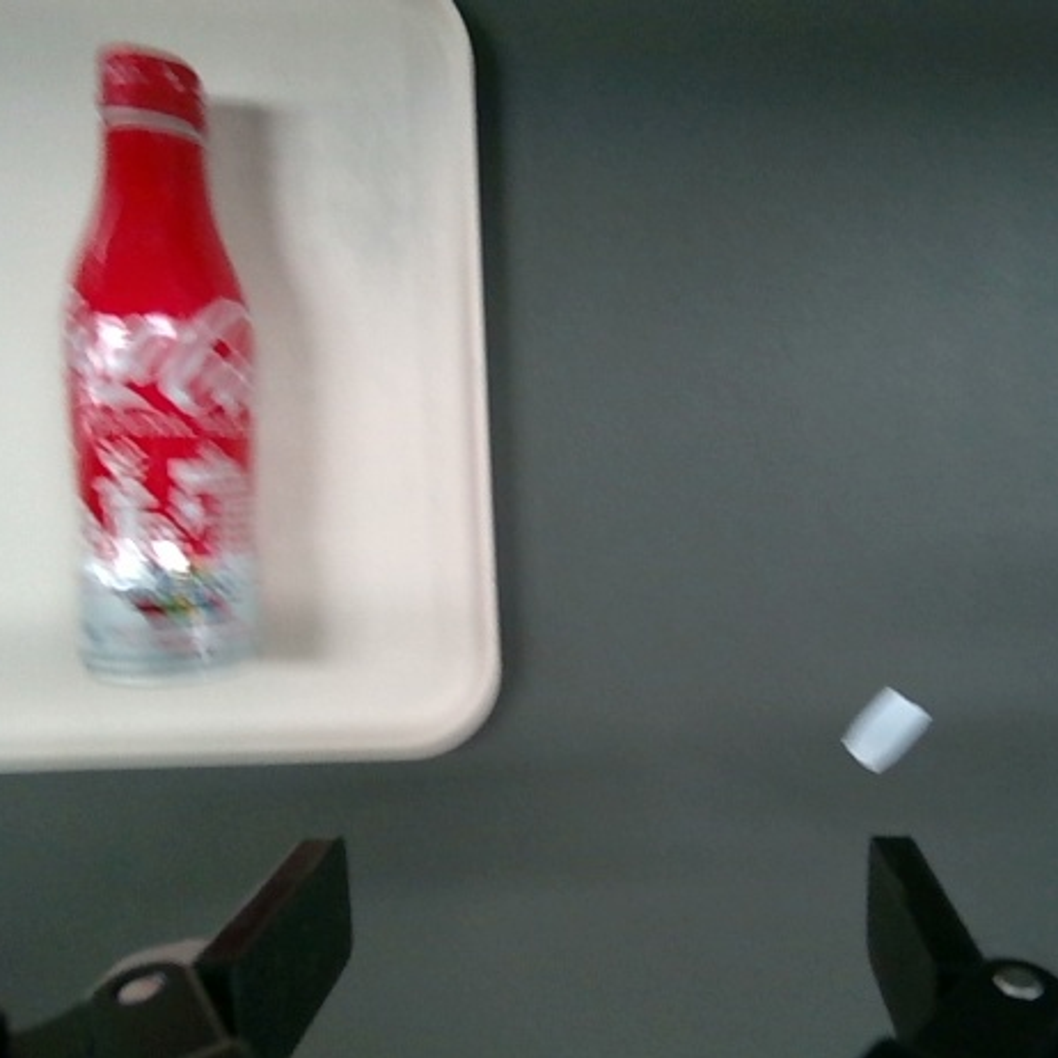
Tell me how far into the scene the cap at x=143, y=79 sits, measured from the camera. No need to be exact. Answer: 0.26 m
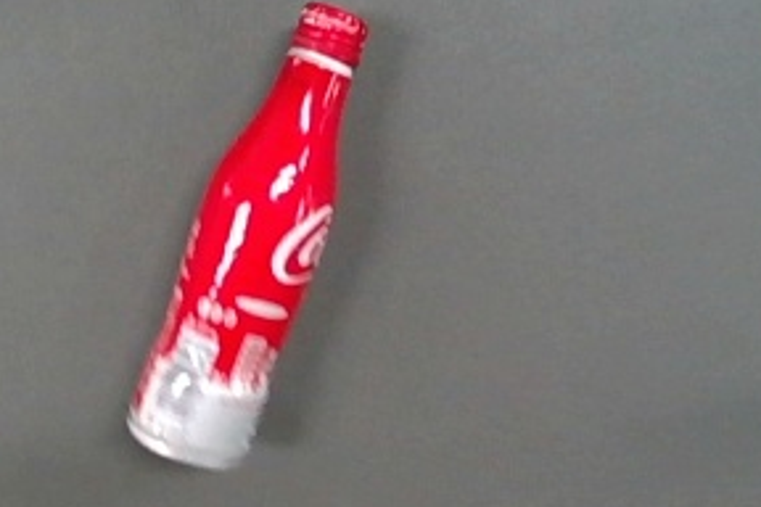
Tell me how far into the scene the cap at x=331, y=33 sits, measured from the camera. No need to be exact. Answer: 0.39 m
